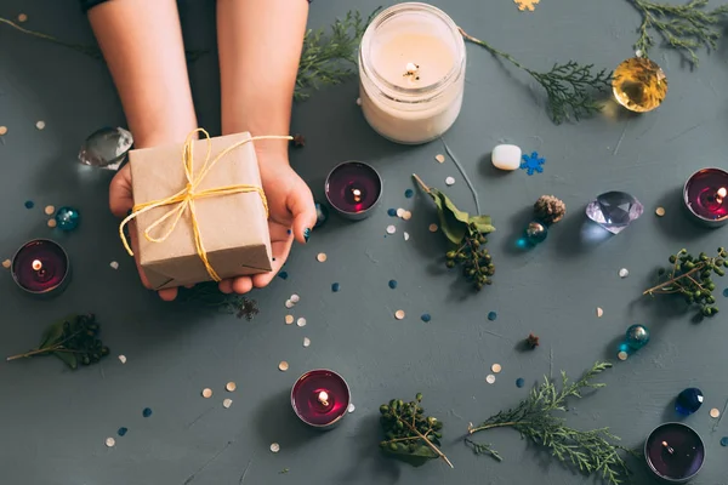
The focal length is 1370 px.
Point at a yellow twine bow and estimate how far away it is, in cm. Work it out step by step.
Position in the image: (192, 195)
Opposite edges: (132, 255), (272, 135)
Size in the image = sqrt((272 - 132)**2 + (255 - 135)**2) = 184 px
Real size ~ 10.8 cm
Distance from the camera = focal length * real size / size in the image = 1370 * 10.8 / 184 = 80.4 cm
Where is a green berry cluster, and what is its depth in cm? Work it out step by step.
Position in the image: (693, 279)
Opposite edges: (644, 291), (727, 267)
Size in the image = sqrt((727 - 644)**2 + (291 - 267)**2) = 86 px
Real size ~ 5.6 cm
Distance from the camera = focal length * real size / size in the image = 1370 * 5.6 / 86 = 89.2 cm
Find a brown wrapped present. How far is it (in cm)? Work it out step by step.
Position in the image: (199, 211)
Opposite edges: (199, 130), (205, 280)
Size in the image = sqrt((205 - 199)**2 + (280 - 130)**2) = 150 px
Real size ~ 8.9 cm
Distance from the camera = focal length * real size / size in the image = 1370 * 8.9 / 150 = 81.3 cm
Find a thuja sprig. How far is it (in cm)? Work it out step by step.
Position in the image: (562, 84)
Opposite edges: (460, 33), (601, 106)
Size in the image = sqrt((601 - 460)**2 + (106 - 33)**2) = 159 px
Real size ~ 10.8 cm
Distance from the camera = focal length * real size / size in the image = 1370 * 10.8 / 159 = 93.1 cm
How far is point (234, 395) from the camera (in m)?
0.893
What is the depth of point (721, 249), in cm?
88.7
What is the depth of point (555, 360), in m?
0.896
